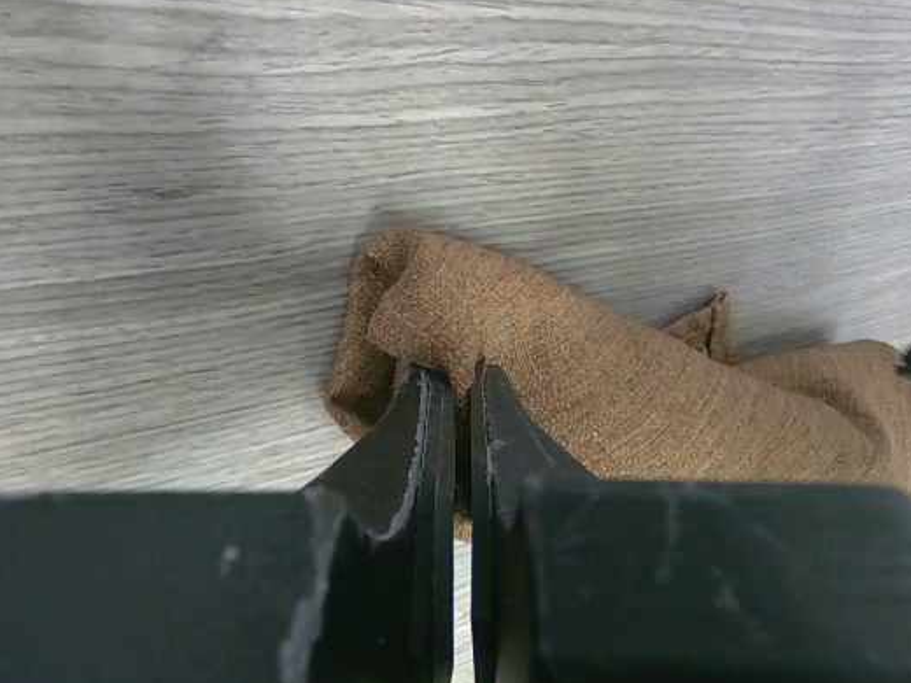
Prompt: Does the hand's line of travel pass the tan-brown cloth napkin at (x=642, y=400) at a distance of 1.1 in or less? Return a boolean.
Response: False

